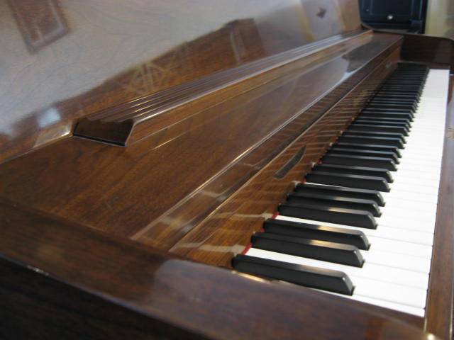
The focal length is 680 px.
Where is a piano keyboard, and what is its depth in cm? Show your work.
Location: (366, 202)
Edges: (317, 287), (443, 71)
Size in the image = sqrt((443 - 317)^2 + (287 - 71)^2) = 250 px
True size: about 55.0 cm
Distance from the camera = focal length * true size / size in the image = 680 * 55.0 / 250 = 149.6 cm
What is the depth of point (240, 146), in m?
1.34
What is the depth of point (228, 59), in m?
1.82
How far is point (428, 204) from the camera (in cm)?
155.6
